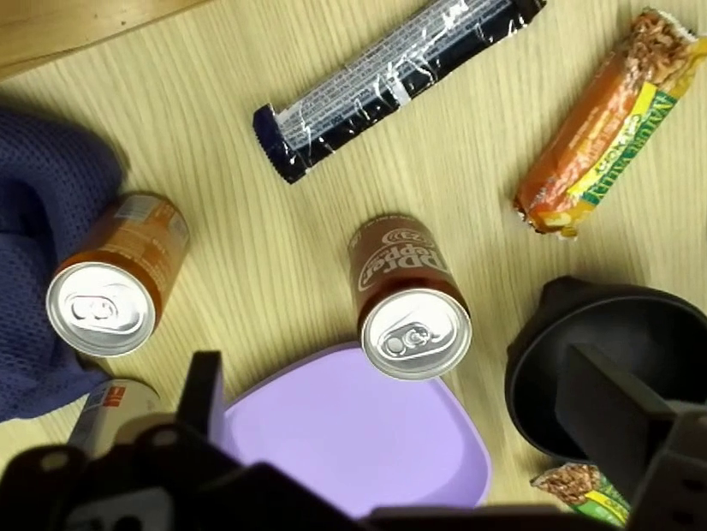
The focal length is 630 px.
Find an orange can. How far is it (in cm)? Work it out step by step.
Location: (110, 288)
Opposite edges: (84, 243), (162, 308)
Span in the image = sqrt((162 - 84)**2 + (308 - 243)**2) = 102 px
Real span ~ 5.1 cm
Distance from the camera = focal length * real span / span in the image = 630 * 5.1 / 102 = 31.5 cm
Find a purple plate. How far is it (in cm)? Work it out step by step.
Location: (365, 433)
Opposite edges: (263, 383), (486, 492)
Span in the image = sqrt((486 - 263)**2 + (492 - 383)**2) = 248 px
Real span ~ 18.2 cm
Distance from the camera = focal length * real span / span in the image = 630 * 18.2 / 248 = 46.2 cm
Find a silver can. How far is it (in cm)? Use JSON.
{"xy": [121, 399], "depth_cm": 42.5}
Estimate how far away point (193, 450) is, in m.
0.112
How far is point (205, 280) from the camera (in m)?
0.414
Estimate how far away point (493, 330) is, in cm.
41.9
